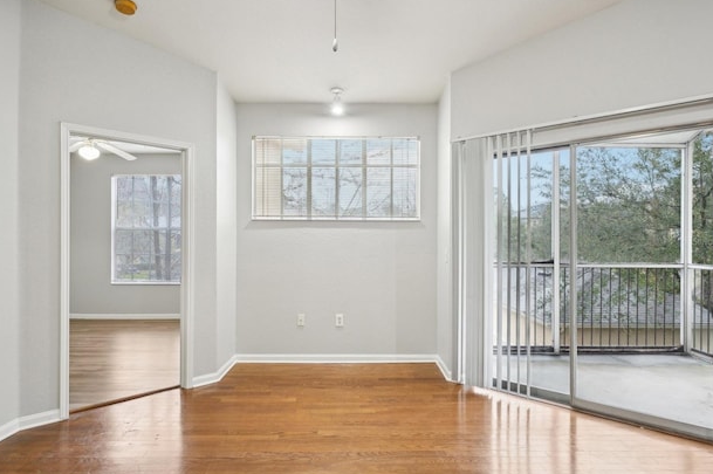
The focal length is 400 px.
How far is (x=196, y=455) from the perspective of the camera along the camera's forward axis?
2384 mm

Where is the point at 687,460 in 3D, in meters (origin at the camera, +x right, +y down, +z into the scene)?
(1.93, 1.30, 2.31)

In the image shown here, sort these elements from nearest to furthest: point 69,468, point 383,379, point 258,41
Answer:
point 69,468 → point 258,41 → point 383,379

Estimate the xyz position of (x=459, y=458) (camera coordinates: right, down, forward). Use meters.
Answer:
(0.61, 1.30, 2.34)

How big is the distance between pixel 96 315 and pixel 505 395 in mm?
6488

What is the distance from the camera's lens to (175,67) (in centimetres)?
351

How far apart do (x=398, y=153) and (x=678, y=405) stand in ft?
10.6

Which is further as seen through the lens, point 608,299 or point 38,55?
point 608,299

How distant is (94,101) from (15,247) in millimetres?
1189

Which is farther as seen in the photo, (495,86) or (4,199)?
(495,86)

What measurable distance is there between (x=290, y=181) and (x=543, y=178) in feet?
8.31

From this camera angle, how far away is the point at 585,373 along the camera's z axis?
3.41 meters

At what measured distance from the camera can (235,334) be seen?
4.34 m

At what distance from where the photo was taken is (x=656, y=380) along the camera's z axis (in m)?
3.26

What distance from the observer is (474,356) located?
3501 mm

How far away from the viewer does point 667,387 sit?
3.13 m

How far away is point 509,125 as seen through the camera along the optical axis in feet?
11.0

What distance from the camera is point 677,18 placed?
2527 mm

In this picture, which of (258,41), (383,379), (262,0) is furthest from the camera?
(383,379)

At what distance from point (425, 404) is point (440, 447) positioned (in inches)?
27.4

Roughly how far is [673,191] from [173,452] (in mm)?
3826

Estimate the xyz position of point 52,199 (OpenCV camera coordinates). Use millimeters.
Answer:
(-2147, -263, 2859)
